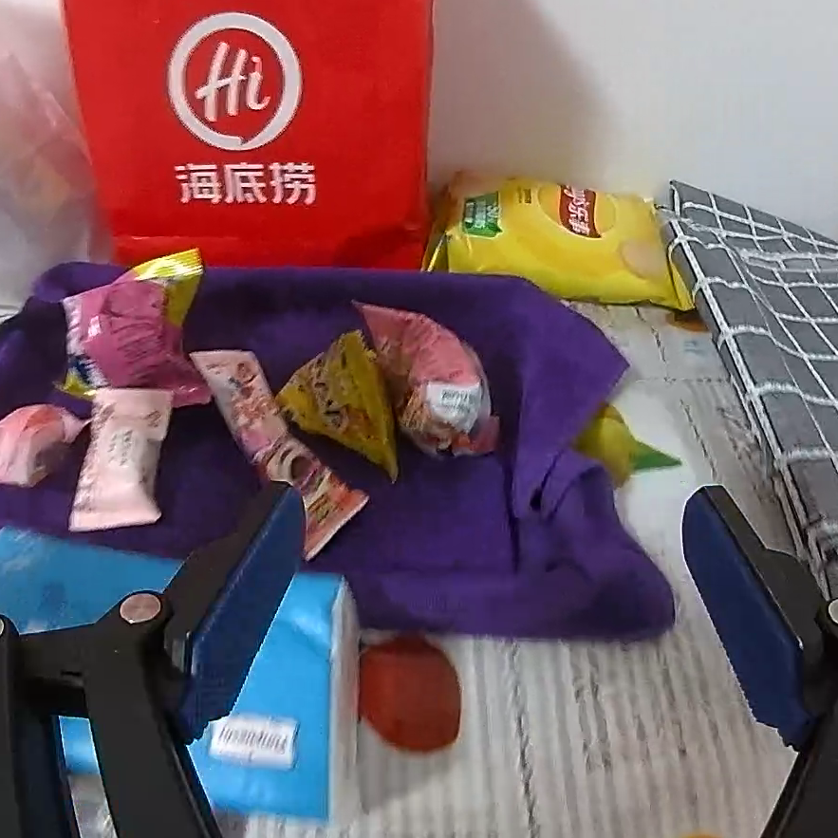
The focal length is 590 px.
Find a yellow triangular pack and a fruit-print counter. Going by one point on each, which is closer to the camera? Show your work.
Yellow triangular pack: pixel (346, 404), depth ≈ 26.4 cm
Fruit-print counter: pixel (578, 735), depth ≈ 19.1 cm
Comparison: 19.1 < 26.4
Closer: fruit-print counter
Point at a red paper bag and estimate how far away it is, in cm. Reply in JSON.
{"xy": [256, 91], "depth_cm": 29.0}
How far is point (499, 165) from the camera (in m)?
0.452
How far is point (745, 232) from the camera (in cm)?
46.1
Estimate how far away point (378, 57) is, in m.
0.282
